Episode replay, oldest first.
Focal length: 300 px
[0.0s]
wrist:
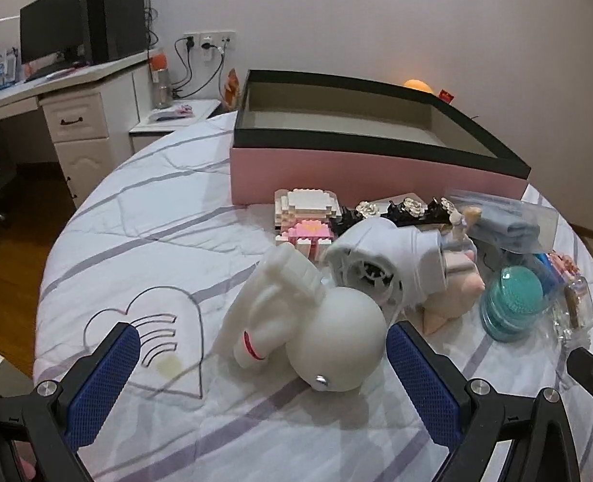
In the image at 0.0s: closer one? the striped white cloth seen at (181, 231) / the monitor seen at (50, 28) the striped white cloth
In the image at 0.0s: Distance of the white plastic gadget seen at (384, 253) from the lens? 13.0 cm
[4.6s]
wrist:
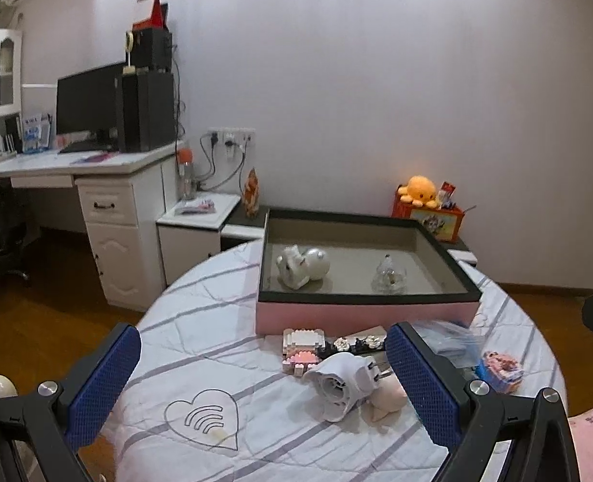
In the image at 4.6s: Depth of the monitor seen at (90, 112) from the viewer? 117.7 cm
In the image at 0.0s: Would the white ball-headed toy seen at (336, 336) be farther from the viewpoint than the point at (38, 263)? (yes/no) no
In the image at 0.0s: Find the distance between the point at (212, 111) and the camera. 115.2 cm
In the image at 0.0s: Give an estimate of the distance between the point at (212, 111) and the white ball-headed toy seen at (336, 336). 125.8 cm
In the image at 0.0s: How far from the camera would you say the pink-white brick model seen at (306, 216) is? 18.2 cm
